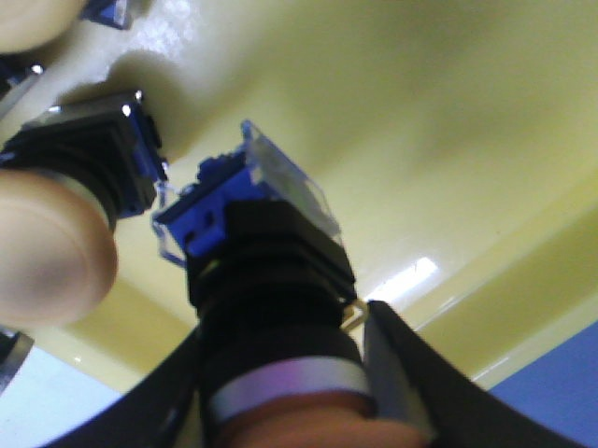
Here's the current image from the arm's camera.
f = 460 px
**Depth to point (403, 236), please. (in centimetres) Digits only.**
19.7

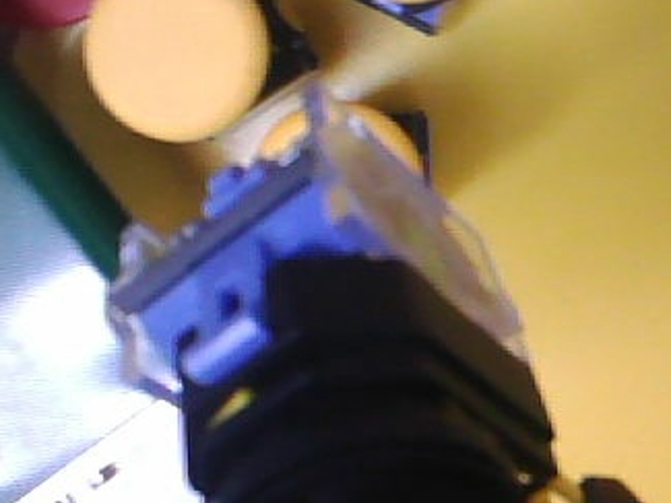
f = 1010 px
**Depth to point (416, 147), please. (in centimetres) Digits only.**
27.2

